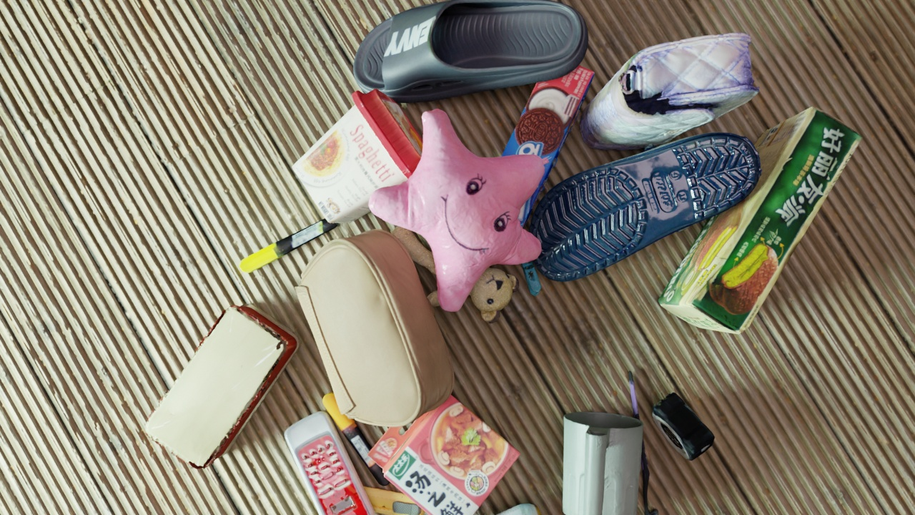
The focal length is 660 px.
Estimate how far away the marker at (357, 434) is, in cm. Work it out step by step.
Opposite edges: (324, 395), (388, 483)
Real size across the view ≈ 12.4 cm
Apparent size = √((388 − 324)² + (483 − 395)²) = 109 px
Depth = focal length × real size / apparent size = 660 × 12.4 / 109 = 75.1 cm
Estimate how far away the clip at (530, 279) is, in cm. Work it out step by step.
Opposite edges: (527, 262), (536, 295)
Real size across the view ≈ 3.9 cm
Apparent size = √((536 − 527)² + (295 − 262)²) = 34 px
Depth = focal length × real size / apparent size = 660 × 3.9 / 34 = 75.7 cm
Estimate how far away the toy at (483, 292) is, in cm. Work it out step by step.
Opposite edges: (391, 232), (518, 286)
Real size across the view ≈ 15.3 cm
Apparent size = √((518 − 391)² + (286 − 232)²) = 138 px
Depth = focal length × real size / apparent size = 660 × 15.3 / 138 = 73.2 cm
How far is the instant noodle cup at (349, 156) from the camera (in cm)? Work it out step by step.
Opposite edges: (401, 109), (317, 209)
Real size across the view ≈ 14.4 cm
Apparent size = √((401 − 317)² + (209 − 109)²) = 131 px
Depth = focal length × real size / apparent size = 660 × 14.4 / 131 = 72.5 cm
